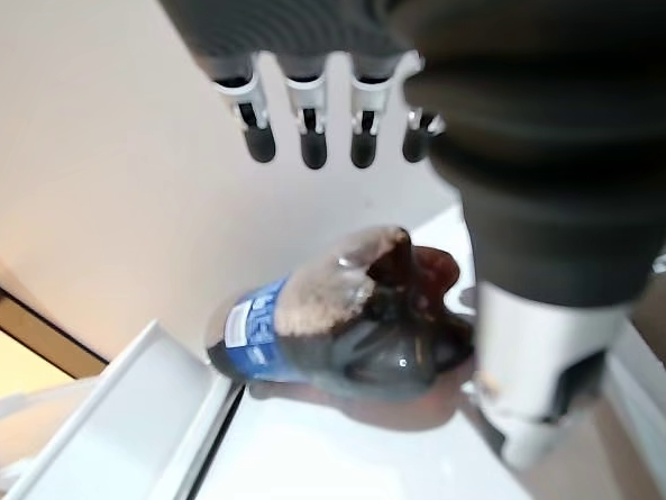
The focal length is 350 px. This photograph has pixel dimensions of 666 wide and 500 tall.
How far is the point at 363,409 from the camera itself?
0.177 m

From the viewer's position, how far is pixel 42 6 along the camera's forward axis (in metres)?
0.272

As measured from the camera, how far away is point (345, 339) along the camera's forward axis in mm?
111

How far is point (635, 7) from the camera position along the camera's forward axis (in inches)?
1.44

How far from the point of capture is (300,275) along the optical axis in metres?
0.145

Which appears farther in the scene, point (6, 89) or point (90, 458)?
point (6, 89)

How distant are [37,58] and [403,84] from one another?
0.362m

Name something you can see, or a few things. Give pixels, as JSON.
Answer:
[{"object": "dark cola bottle", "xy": [343, 325]}]

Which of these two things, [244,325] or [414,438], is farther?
[244,325]

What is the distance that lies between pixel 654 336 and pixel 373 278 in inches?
4.87

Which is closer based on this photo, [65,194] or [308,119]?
[308,119]

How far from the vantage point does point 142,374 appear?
0.230 metres

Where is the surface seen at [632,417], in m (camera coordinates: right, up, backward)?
(0.094, -0.053, -0.104)

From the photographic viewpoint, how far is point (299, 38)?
7.1cm

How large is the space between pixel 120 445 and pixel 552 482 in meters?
0.217

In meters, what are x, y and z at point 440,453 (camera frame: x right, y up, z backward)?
(0.042, -0.080, -0.133)

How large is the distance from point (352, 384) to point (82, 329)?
517 millimetres

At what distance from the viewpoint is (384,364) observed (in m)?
0.105
